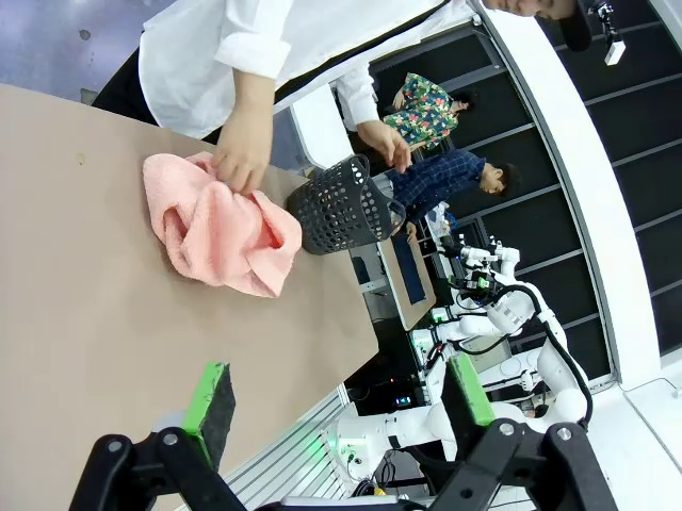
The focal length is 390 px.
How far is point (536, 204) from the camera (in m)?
4.429
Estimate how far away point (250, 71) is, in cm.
51.4
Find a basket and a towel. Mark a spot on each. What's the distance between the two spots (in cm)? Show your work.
Basket: pixel (342, 212), depth ≈ 90.5 cm
Towel: pixel (226, 238), depth ≈ 56.4 cm
Difference in the image plane ≈ 19.5 cm
Depth difference = 90.5 − 56.4 = 34.1 cm
Distance = √(difference in the image plane² + depth difference²) = √(19.5² + 34.1²) = 39.3 cm
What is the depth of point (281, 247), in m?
0.673
